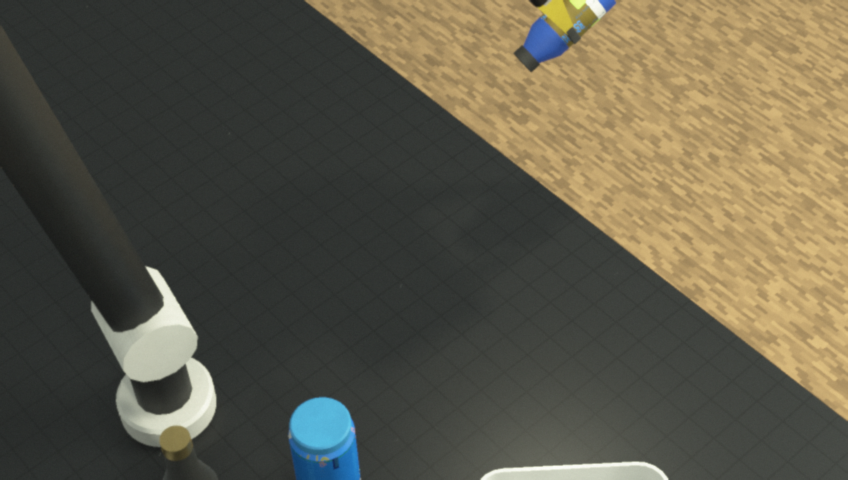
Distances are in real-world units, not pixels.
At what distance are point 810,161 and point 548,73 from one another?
62.3cm

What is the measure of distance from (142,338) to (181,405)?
0.545 feet

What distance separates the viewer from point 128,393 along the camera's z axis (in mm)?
1640

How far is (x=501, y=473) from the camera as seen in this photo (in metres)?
1.556

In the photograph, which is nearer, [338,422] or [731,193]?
[338,422]

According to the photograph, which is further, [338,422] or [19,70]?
[338,422]

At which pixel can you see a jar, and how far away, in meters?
(323,441), 1.459 meters

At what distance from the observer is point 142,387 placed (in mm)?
1581

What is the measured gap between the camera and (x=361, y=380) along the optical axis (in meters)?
1.685

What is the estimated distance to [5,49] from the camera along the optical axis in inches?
46.43

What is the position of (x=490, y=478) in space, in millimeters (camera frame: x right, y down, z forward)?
(73, 263, 1555)

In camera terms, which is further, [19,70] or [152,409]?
[152,409]

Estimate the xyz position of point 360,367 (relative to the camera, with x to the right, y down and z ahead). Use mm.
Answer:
(-76, 154, 1698)

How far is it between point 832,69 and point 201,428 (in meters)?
2.090

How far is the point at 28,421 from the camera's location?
1660mm

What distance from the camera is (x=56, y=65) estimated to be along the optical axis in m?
2.058

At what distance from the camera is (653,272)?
1780mm

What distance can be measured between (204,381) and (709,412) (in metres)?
0.591
